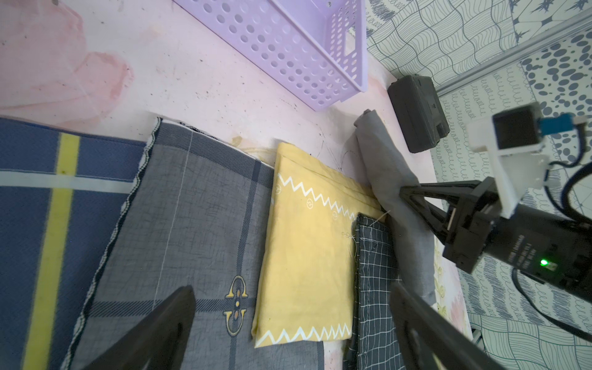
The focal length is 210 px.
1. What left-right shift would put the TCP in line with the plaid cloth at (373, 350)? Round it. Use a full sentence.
The lateral offset of the plaid cloth at (373, 350) from the gripper fingertips is 10 cm to the right.
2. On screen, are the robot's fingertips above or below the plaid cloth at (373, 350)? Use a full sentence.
The robot's fingertips appear above the plaid cloth at (373, 350) in the picture.
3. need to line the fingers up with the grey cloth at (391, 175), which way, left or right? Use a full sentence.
To bring the tool in line with the grey cloth at (391, 175), nudge it right.
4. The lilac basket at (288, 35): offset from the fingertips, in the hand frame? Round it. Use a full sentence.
To touch the lilac basket at (288, 35), the robot must shift its gripper 0 cm to the left, 12 cm up and 21 cm forward.
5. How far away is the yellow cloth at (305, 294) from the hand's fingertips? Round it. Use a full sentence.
Distance from the claw tips to the yellow cloth at (305, 294) is estimated at 14 cm.
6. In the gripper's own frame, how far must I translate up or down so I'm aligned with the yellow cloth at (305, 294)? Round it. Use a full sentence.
For the arm to point straight at the yellow cloth at (305, 294), its up/down shift in the gripper frame is 11 cm down.
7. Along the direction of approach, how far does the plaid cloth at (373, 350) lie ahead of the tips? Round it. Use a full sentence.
To be level with the plaid cloth at (373, 350), the gripper must still advance 8 cm.
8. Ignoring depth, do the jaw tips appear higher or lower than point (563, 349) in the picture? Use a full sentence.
The jaw tips are higher in the picture.
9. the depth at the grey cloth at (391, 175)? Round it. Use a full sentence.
The grey cloth at (391, 175) lies at roughly 31 cm from the camera.
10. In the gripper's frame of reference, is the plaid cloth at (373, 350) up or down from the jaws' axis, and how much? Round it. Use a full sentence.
In end-effector coordinates, the vertical delta from the gripper's pointing axis to the plaid cloth at (373, 350) is 22 cm down.
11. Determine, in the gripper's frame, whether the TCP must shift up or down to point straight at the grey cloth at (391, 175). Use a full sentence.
In the gripper's frame, the vertical direction toward the grey cloth at (391, 175) is down.
